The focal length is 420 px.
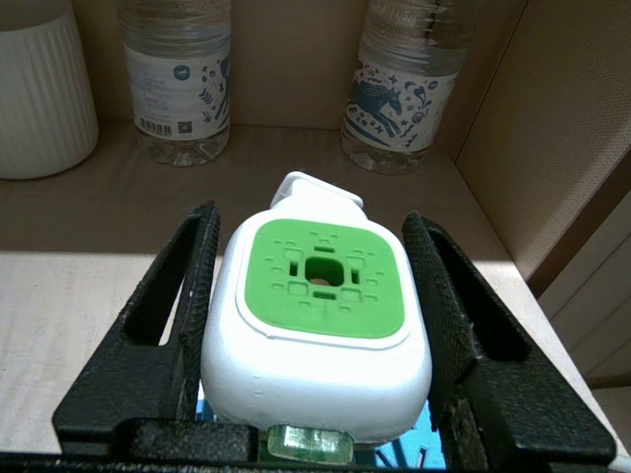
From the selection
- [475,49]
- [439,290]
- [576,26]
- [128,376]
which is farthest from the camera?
[475,49]

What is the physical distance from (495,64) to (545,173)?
4.12 inches

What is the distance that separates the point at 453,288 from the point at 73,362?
185 millimetres

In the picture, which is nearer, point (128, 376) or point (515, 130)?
point (128, 376)

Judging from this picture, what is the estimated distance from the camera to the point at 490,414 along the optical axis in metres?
0.070

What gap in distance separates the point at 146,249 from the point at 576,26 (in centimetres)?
27.9

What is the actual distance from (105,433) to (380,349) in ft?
0.154

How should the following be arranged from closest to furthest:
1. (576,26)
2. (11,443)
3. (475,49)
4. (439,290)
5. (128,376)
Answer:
(128,376) → (439,290) → (11,443) → (576,26) → (475,49)

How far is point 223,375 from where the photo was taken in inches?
2.85

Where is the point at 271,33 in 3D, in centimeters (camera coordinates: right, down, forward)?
(-3.4, -15.4, 32.1)

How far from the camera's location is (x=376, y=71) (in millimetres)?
291

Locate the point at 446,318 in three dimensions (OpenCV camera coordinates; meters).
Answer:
(0.025, 0.016, 0.085)

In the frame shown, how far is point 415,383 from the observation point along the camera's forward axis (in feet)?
0.257

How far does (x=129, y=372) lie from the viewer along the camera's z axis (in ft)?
0.220

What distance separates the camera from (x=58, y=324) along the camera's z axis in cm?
20.5

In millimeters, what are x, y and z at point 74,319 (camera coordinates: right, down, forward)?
(-125, 43, 208)

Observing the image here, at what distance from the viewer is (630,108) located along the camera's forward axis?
220 millimetres

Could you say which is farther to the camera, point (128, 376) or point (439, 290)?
point (439, 290)

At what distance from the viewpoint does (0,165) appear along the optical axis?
269mm

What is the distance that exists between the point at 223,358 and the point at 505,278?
23.5 cm

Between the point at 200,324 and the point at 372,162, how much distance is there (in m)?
0.267

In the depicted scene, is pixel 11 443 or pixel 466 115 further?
pixel 466 115

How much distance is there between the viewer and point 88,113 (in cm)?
29.4
